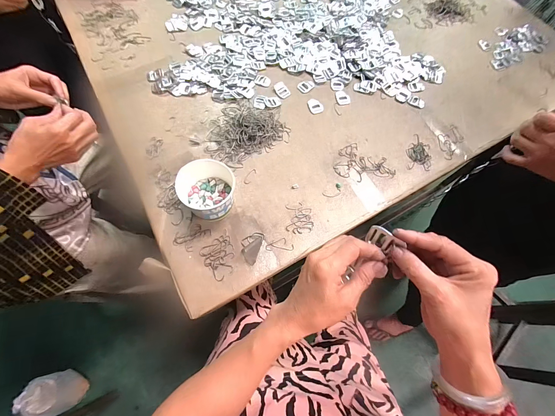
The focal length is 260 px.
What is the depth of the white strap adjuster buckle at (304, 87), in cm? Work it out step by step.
Opposite edges: (296, 86), (314, 86)
Actual span ≈ 4.3 cm
Span in the image = 314 - 296 = 18 px
Distance = focal length · actual span / span in the image = 260 · 4.3 / 18 = 62.1 cm
